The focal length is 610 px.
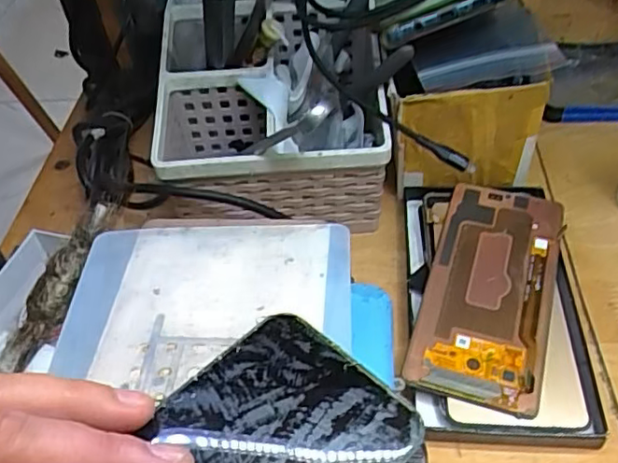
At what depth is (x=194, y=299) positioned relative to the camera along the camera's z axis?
0.757ft

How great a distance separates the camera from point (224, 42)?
1.263 feet

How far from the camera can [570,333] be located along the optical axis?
34.6 cm

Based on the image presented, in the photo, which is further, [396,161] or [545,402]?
[396,161]

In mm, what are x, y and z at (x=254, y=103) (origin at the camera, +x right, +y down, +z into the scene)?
(-37, -87, 419)

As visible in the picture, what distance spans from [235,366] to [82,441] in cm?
5.6

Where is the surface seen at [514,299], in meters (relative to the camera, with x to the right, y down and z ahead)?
(0.119, 0.039, 0.354)

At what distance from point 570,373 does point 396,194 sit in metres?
0.17

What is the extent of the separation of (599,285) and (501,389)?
0.350ft

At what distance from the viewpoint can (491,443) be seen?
317mm

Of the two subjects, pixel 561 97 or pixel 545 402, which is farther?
pixel 561 97

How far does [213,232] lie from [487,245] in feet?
0.65

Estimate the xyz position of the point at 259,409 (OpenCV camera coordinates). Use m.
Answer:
(-0.015, 0.056, 0.192)

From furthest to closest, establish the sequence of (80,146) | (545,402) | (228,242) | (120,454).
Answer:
1. (80,146)
2. (545,402)
3. (228,242)
4. (120,454)

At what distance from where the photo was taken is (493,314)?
350mm

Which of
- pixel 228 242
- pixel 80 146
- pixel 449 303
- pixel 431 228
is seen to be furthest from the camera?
pixel 80 146

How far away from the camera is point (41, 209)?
0.47 m

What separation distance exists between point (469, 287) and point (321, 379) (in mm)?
187

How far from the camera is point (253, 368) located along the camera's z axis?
0.20 meters

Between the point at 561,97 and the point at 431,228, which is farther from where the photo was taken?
the point at 561,97

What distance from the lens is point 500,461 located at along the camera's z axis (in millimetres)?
313

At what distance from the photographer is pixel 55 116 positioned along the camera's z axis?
5.279 feet

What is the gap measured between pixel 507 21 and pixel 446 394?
9.27 inches
